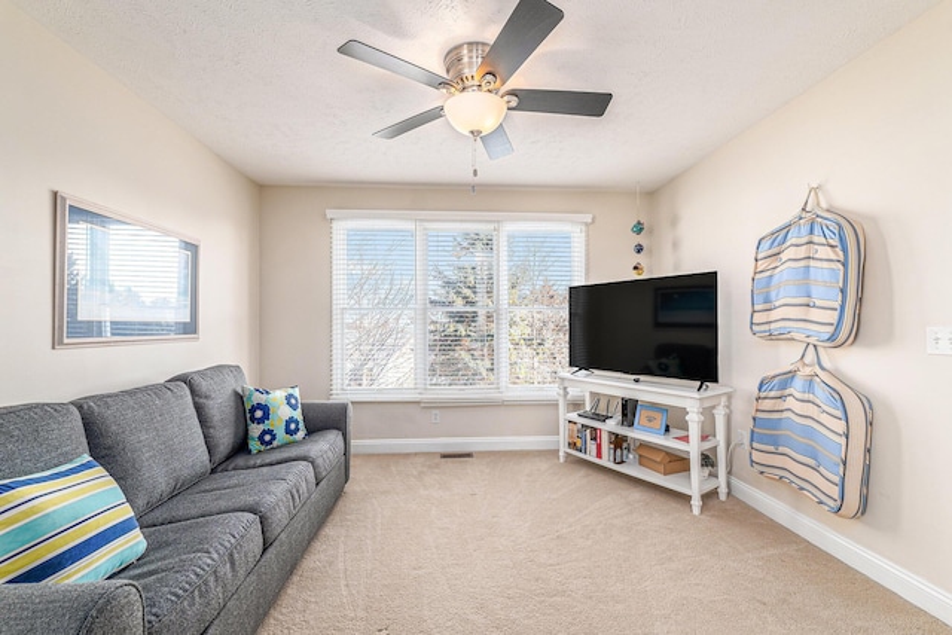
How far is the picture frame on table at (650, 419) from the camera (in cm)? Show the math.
Edge pixels: (634, 419), (667, 425)
Real size: about 25.3 cm
Size in pixels = sqrt((667 - 634)^2 + (425 - 419)^2) = 34 px
Focal length: about 420 px
Depth = focal length * real size / size in pixels = 420 * 25.3 / 34 = 312.5 cm
